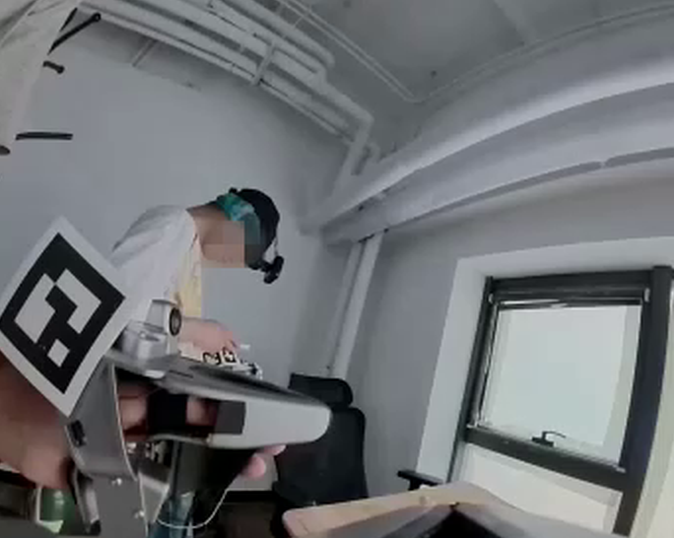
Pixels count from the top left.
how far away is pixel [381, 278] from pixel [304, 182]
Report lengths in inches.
About 38.6 in.

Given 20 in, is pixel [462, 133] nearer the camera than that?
nope

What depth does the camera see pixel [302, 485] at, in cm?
Estimated at 110.9 cm.

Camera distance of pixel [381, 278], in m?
The depth is 2.070 m.

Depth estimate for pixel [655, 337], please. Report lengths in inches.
Maybe 26.4 in.

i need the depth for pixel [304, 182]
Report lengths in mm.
The camera is 2439 mm from pixel [304, 182].

